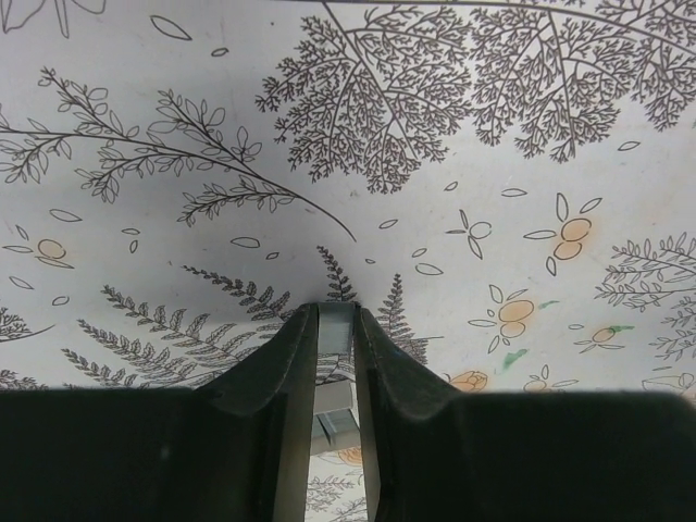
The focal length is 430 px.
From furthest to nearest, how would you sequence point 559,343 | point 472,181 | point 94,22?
point 559,343 > point 472,181 > point 94,22

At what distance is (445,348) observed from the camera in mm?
166

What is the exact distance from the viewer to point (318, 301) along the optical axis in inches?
5.82

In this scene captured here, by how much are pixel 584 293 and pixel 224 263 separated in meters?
0.127

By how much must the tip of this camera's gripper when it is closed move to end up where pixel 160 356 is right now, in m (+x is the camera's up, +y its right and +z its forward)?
(-0.016, -0.066, 0.010)

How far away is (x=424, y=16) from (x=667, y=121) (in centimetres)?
7.5

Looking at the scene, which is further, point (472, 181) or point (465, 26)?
point (472, 181)

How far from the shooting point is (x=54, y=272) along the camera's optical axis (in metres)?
0.133

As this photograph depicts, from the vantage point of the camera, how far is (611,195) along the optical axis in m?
0.129

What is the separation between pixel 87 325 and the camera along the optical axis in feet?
0.485

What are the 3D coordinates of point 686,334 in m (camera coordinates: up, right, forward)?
(-0.028, 0.141, 0.171)

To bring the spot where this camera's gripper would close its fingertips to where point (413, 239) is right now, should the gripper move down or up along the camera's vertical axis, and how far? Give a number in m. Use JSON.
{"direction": "up", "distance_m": 0.026}

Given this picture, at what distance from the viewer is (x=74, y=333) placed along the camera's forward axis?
0.150 meters

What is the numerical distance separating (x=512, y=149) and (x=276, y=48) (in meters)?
0.068

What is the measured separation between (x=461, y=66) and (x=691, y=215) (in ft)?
0.310

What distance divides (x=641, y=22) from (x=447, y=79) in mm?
46

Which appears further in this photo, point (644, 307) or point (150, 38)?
point (644, 307)

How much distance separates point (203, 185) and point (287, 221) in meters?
0.026

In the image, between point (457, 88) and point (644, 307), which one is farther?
point (644, 307)

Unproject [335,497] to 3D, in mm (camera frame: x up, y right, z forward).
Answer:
(-131, -2, 238)

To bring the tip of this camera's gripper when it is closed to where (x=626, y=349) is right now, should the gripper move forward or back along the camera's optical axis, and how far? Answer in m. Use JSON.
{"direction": "forward", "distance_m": 0.025}

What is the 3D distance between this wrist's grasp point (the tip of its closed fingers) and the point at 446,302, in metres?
0.040

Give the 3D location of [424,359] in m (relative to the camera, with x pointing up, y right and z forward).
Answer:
(-0.038, 0.034, 0.170)

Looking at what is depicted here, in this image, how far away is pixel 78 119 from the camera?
0.346 feet

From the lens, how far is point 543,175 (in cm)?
12.3

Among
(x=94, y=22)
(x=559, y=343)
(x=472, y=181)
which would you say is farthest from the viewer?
(x=559, y=343)

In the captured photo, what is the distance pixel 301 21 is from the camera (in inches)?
3.76
